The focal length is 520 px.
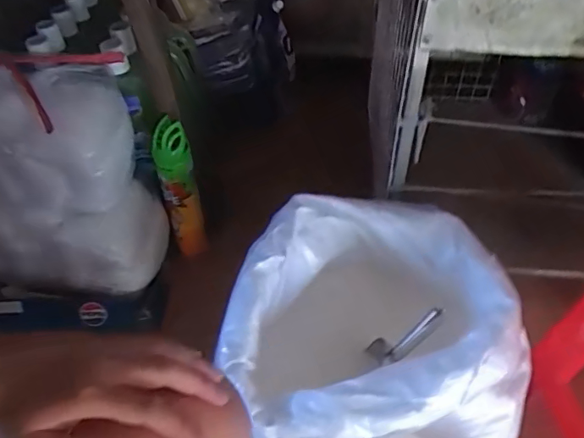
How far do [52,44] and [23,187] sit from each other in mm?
287

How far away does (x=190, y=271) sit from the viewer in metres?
1.034

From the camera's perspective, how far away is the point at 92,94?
825 mm

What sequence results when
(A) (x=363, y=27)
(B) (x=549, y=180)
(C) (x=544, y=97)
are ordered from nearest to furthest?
(B) (x=549, y=180)
(C) (x=544, y=97)
(A) (x=363, y=27)

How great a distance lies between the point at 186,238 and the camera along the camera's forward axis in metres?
1.056

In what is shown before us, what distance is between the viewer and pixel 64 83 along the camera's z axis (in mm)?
824

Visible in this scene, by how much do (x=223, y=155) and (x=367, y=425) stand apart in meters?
1.135

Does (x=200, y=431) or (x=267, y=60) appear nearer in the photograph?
(x=200, y=431)

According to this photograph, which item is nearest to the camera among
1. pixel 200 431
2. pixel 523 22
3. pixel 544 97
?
pixel 200 431

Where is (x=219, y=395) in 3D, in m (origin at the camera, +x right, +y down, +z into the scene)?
(-0.058, 0.141, 0.418)

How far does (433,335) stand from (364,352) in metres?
0.141

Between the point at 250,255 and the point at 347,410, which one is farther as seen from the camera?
the point at 250,255

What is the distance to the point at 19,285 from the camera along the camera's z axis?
1.024 metres

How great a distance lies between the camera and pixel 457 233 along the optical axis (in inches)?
27.93

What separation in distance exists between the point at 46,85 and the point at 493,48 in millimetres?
658

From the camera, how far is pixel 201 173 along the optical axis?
162.0cm

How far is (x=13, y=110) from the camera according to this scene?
803 mm

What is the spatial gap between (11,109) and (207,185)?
34.45 inches

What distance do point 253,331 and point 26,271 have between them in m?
0.538

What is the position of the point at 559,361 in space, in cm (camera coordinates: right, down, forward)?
(37.4, 19.8, 72.5)

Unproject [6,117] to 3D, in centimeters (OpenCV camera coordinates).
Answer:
(-43.9, -15.6, 80.0)

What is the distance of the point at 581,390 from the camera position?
920mm

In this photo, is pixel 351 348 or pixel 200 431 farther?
pixel 351 348
